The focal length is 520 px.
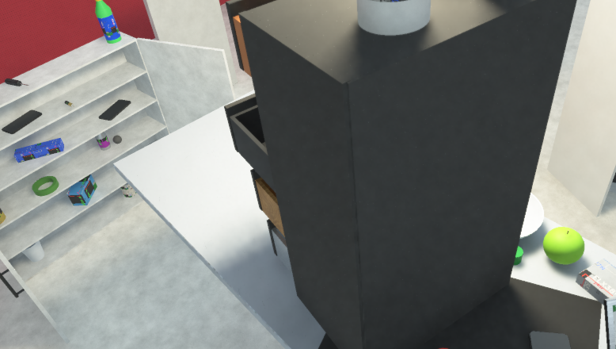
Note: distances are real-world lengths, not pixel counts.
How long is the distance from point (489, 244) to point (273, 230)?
0.451m

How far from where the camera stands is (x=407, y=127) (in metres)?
0.625

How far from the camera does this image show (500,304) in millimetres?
1047

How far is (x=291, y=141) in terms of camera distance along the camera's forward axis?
0.736 m

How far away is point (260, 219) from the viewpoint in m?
1.307

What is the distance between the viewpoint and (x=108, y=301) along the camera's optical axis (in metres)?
2.147

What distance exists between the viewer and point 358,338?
87.1 cm

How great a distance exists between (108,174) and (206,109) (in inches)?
24.89

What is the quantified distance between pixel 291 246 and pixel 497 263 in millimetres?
399

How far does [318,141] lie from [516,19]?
11.22 inches

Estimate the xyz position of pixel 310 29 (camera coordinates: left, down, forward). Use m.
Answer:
(-0.003, -0.179, 0.639)

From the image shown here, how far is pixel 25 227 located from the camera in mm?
2306

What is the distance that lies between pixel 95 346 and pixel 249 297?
117.0 cm

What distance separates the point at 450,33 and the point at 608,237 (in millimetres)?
1899

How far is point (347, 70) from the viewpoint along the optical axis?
0.556m

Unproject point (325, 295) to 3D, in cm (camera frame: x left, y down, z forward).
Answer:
(-3.2, 21.7, 92.7)

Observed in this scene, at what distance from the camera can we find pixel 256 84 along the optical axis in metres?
0.761

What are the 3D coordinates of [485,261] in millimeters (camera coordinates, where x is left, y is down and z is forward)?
(-331, 161, 957)
